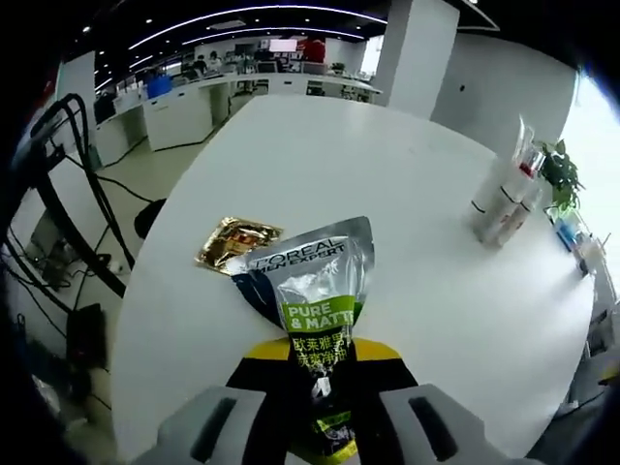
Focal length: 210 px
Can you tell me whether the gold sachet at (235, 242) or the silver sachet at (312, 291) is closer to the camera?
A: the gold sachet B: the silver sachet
B
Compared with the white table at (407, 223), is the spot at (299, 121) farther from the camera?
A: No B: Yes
B
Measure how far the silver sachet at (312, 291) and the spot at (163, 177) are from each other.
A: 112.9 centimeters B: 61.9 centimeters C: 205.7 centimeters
C
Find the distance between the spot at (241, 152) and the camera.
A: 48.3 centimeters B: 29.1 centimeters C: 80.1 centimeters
B
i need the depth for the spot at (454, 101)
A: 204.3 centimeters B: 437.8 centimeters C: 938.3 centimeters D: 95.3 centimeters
A
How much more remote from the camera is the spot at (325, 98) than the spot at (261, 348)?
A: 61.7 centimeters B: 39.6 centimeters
A
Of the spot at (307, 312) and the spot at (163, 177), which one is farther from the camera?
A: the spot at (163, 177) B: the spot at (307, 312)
A
